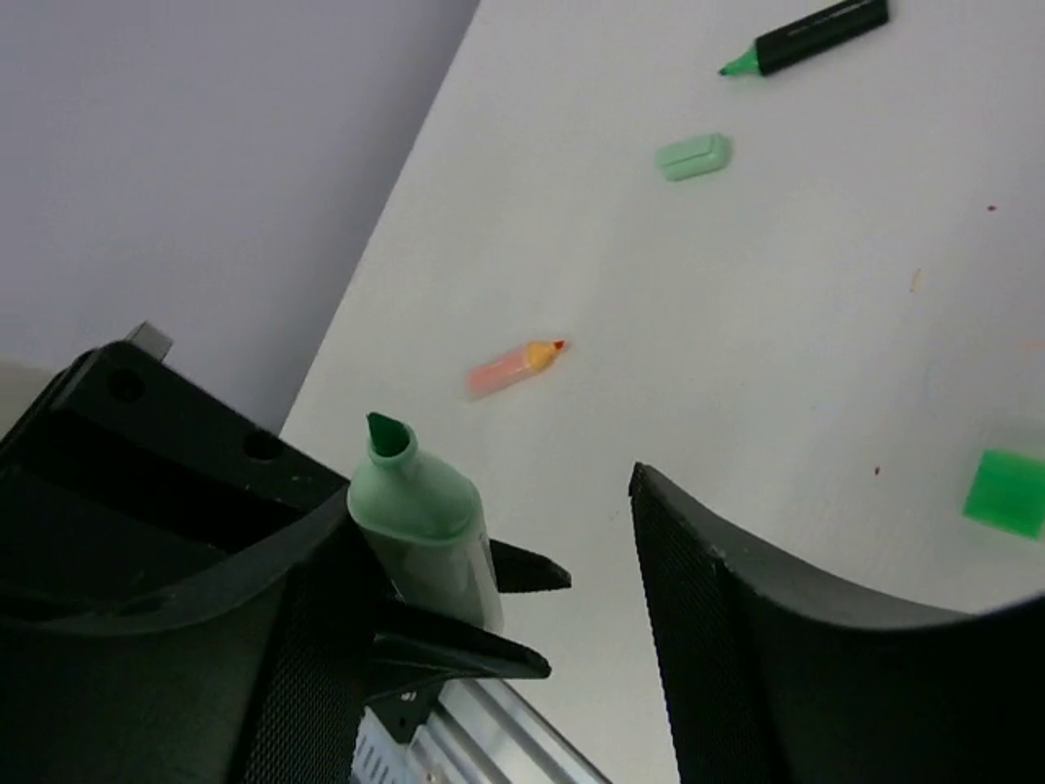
What's the depth to the pale green cap @ (694, 155), in m?
=> 0.411 meters
Tell me how long the pale green cap @ (694, 155) is, end to end. I need it in m.
=> 0.047 meters
How wide do my fingers need to spread to hold the pale green cap @ (694, 155), in m?
=> 0.026 meters
Range to the black pen @ (809, 36), in m?
=> 0.382 meters
What distance separates the orange pen @ (513, 363) from the camera, in m?
=> 0.467 meters
